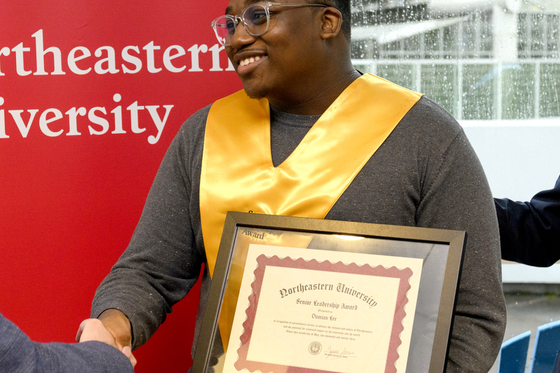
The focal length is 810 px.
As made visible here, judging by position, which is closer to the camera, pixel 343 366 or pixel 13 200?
pixel 343 366

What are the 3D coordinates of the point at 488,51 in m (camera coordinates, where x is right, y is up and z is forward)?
(0.77, 0.50, 3.02)

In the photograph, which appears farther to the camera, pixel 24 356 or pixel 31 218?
pixel 31 218

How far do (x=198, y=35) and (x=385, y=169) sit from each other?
34.1 inches

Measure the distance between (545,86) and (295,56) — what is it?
5.49 ft

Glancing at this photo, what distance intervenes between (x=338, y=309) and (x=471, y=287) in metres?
0.30

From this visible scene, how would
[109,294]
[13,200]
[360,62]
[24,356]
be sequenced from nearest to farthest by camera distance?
1. [24,356]
2. [109,294]
3. [13,200]
4. [360,62]

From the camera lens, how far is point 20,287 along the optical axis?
2193mm

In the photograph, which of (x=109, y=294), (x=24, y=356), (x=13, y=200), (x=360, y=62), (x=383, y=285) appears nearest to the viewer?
(x=24, y=356)

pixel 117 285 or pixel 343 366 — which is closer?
pixel 343 366

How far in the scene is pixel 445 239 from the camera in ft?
4.74

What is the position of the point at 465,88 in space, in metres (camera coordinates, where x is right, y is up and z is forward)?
(0.69, 0.36, 3.04)

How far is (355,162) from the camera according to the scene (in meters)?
1.65

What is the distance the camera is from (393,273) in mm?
1450

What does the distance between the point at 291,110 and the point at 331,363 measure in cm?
61

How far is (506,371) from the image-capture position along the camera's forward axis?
10.1 ft

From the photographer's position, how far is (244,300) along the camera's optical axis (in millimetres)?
1507

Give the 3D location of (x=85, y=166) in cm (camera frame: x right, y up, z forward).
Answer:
(-54, 6, 222)

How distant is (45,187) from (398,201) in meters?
1.05

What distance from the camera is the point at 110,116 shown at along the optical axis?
2.22m

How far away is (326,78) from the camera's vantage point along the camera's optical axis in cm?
177

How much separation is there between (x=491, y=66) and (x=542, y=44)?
218 mm

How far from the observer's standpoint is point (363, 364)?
1.41 m
